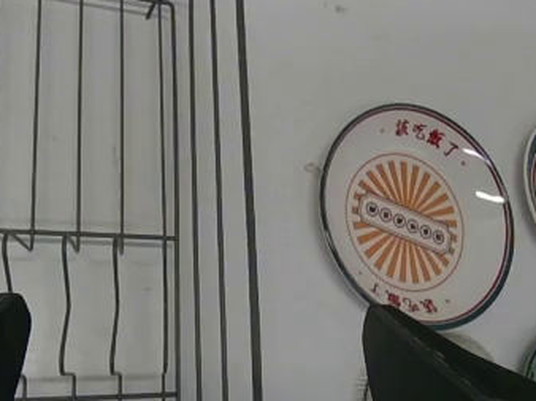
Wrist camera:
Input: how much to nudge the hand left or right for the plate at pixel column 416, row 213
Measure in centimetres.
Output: Right by 17.9 centimeters
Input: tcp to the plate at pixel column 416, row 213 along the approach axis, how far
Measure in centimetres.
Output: 28.9 centimeters
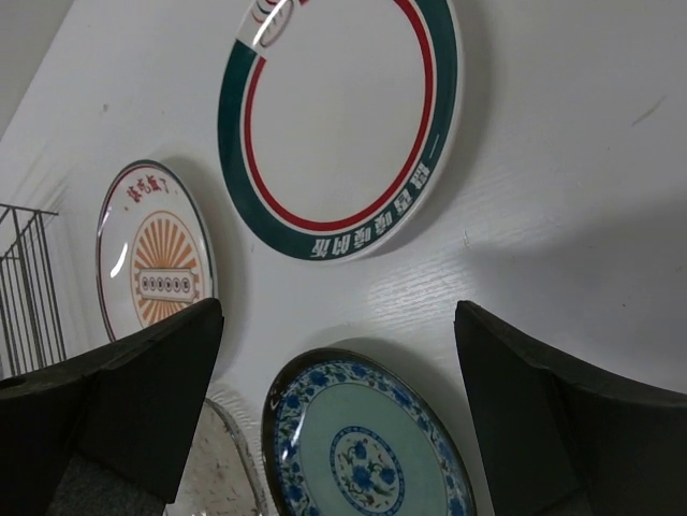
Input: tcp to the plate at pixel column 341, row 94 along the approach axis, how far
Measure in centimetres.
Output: 14.5 centimeters
